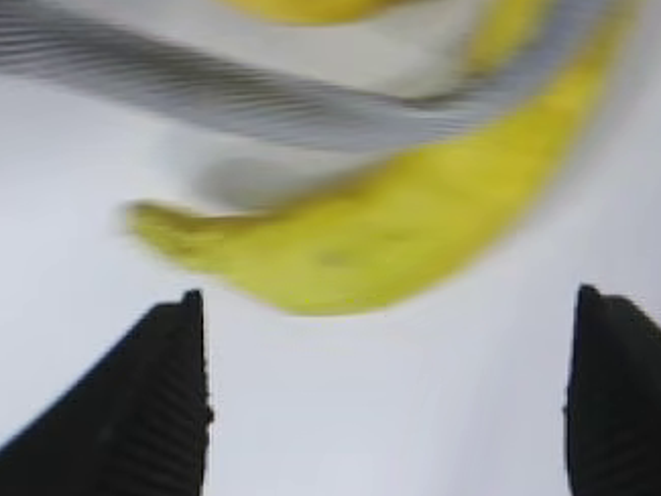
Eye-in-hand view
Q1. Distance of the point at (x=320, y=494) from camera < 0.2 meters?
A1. No

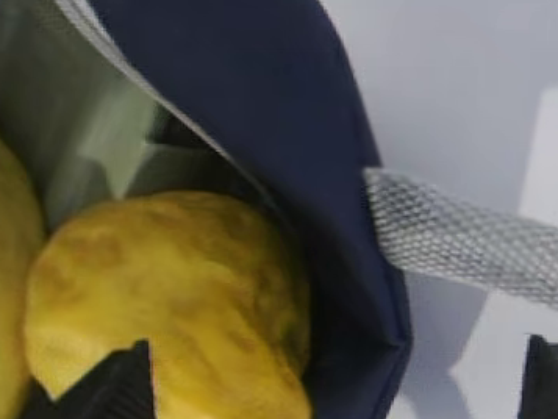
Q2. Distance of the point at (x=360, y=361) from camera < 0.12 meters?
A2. No

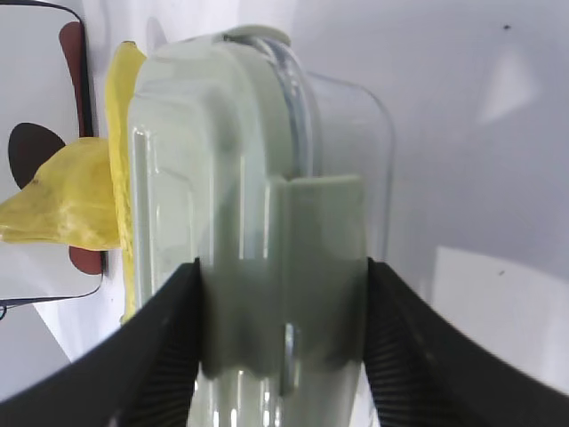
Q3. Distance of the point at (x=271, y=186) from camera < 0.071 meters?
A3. No

